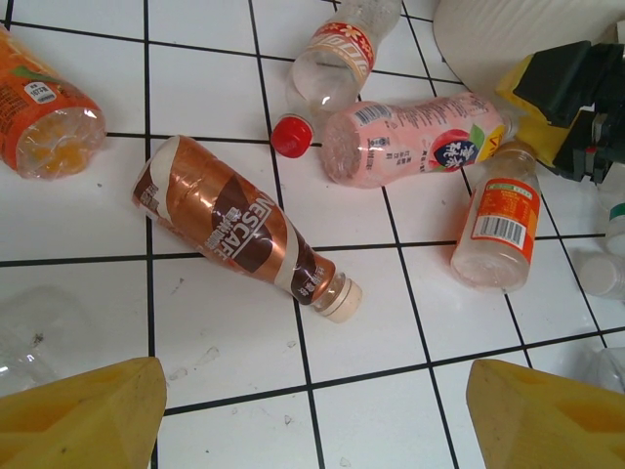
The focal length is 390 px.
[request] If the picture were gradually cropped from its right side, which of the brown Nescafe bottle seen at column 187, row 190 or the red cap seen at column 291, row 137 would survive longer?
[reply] the brown Nescafe bottle
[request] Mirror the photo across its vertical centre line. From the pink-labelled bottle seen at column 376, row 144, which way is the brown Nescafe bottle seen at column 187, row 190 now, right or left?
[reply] right
